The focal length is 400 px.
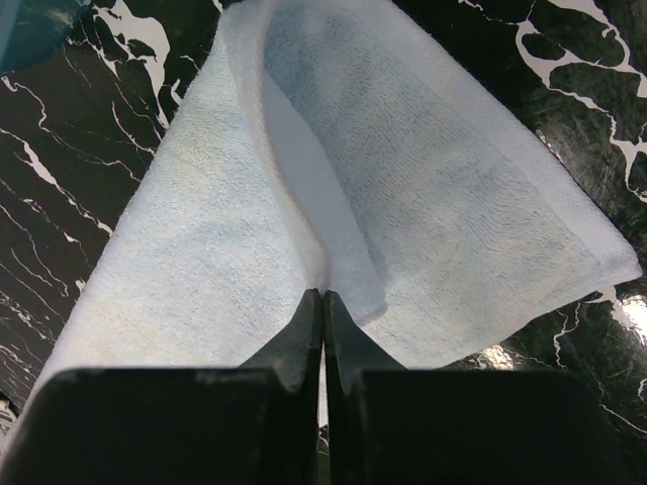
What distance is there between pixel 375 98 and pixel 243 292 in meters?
0.14

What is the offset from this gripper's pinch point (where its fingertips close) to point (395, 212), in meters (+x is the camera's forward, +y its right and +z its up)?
(0.032, 0.033, 0.035)

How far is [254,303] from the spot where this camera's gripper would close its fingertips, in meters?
0.10

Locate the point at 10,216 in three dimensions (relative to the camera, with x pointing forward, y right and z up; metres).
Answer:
(0.285, -0.231, 0.022)

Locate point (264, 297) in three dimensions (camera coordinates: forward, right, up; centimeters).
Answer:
(23.4, -3.7, -3.0)

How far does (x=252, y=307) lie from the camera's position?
0.785 feet

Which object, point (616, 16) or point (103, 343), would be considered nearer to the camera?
point (616, 16)

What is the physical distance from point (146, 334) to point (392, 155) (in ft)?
0.76

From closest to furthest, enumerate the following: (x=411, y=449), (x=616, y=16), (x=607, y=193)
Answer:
(x=411, y=449) → (x=616, y=16) → (x=607, y=193)

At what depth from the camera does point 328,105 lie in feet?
0.54

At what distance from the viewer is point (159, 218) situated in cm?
22.3

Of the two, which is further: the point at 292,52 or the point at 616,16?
the point at 292,52

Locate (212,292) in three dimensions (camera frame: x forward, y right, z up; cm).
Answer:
(24.4, -7.1, -2.8)

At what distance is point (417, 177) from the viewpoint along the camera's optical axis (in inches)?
6.70

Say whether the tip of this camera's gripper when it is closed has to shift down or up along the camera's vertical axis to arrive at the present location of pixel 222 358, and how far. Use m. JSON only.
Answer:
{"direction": "down", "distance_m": 0.059}

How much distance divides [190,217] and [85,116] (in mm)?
78

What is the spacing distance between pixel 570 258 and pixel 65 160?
275mm

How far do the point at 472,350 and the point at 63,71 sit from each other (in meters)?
0.26

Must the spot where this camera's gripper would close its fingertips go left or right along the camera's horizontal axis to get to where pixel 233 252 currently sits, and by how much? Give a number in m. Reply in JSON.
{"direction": "left", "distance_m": 0.051}

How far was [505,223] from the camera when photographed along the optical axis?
16.6 centimetres

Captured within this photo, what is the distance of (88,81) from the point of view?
7.84 inches

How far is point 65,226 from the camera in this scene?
0.887ft

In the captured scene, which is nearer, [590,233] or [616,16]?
[616,16]

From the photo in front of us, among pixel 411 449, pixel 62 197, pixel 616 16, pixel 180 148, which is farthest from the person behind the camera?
pixel 62 197

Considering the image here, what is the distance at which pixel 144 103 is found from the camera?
0.641ft

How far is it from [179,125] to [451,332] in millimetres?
170

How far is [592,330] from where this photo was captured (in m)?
0.18
